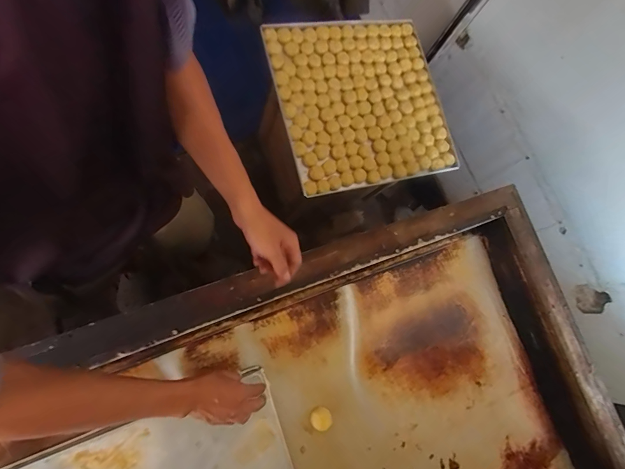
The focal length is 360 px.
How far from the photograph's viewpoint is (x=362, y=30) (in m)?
1.07

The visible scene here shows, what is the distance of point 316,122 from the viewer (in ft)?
3.27

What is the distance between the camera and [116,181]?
0.41 meters

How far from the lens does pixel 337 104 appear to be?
1.03 metres

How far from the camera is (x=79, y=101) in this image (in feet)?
0.94

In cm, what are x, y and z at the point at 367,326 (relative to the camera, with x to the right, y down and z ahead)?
(11.8, 19.6, 75.5)

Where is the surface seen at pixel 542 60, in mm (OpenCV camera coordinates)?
(684, -518, 1055)

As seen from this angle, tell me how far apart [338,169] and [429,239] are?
35.2cm

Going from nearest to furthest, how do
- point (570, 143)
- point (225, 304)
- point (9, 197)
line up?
point (9, 197)
point (225, 304)
point (570, 143)

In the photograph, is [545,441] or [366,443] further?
[545,441]

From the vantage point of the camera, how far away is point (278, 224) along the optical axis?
1.633 ft

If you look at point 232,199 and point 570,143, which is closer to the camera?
point 232,199

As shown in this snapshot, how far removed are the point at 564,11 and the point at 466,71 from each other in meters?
0.32

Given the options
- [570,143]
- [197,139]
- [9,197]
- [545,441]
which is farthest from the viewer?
[570,143]

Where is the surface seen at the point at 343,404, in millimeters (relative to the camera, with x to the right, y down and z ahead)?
(62, 340, 712)

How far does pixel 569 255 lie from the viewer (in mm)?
1120

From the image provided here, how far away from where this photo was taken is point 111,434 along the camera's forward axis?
0.58m

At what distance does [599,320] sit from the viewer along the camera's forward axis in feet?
3.63

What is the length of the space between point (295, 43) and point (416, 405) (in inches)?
38.76

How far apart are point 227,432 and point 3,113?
1.901 ft

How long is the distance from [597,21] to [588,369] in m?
0.88

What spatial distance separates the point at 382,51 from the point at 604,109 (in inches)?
24.48

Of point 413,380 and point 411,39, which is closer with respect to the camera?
point 413,380
